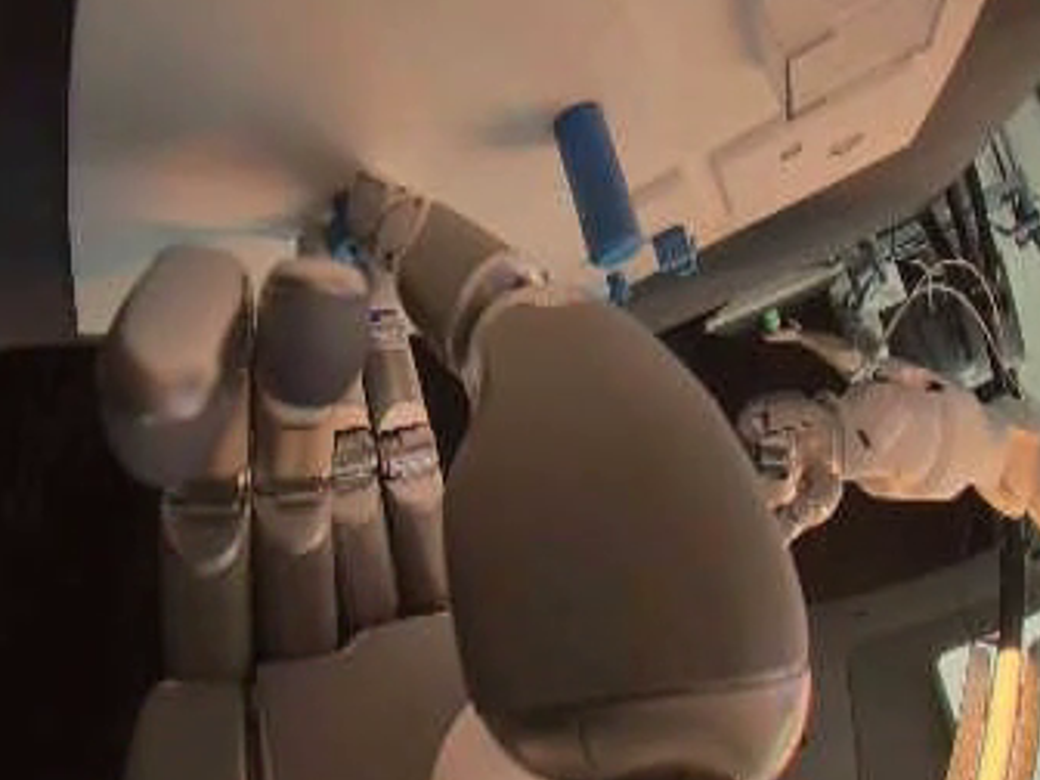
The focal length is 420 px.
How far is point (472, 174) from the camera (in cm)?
14.1
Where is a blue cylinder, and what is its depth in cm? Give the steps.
Position in the image: (611, 230)
Edge pixels: (576, 108), (620, 265)
Size in pixels = sqrt((620 - 576)**2 + (265 - 108)**2) = 163 px
Real size ~ 4.0 cm
Depth = focal length * real size / size in pixels = 420 * 4.0 / 163 = 10.3 cm
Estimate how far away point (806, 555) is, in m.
2.197
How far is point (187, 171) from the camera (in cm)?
9.1
